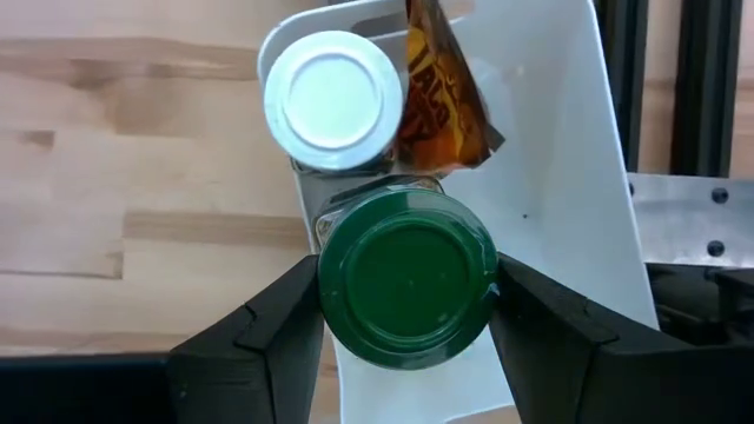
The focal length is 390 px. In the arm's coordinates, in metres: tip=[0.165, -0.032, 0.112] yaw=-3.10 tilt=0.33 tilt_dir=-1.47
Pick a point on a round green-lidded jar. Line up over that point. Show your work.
Round green-lidded jar: at (408, 280)
Spot straight below the gripper: (413, 275)
Error right in the picture ≈ -0.002 m
Error up in the picture ≈ 0.002 m
Picture right, in the arm's axes = (cos(yaw), sin(yaw)) = (cos(-3.10), sin(-3.10)) = (-0.999, -0.042)
Picture up, in the arm's axes = (-sin(yaw), cos(yaw)) = (0.042, -0.999)
Move = error right × picture right + error up × picture up = -0.002 × (-0.999, -0.042) + 0.002 × (0.042, -0.999) = (0.002, -0.002) m
Goal = tip + move = (0.165, -0.032) + (0.002, -0.002) = (0.167, -0.034) m
Length of the move = √(0.002² + (-0.002)²) = 0.003 m
Lined up already (within 0.02 m)? 0.003 < 0.02, so yes
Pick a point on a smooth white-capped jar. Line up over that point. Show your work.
Smooth white-capped jar: at (333, 97)
Spot straight below the gripper: (413, 275)
Error right in the picture ≈ -0.024 m
Error up in the picture ≈ 0.053 m
Picture right, in the arm's axes = (cos(yaw), sin(yaw)) = (cos(-3.10), sin(-3.10)) = (-0.999, -0.042)
Picture up, in the arm's axes = (-sin(yaw), cos(yaw)) = (0.042, -0.999)
Move = error right × picture right + error up × picture up = -0.024 × (-0.999, -0.042) + 0.053 × (0.042, -0.999) = (0.026, -0.052) m
Goal = tip + move = (0.165, -0.032) + (0.026, -0.052) = (0.191, -0.084) m
Length of the move = √(0.026² + (-0.052)²) = 0.058 m
Lined up already (within 0.02 m)? 0.058 ≥ 0.02, so no
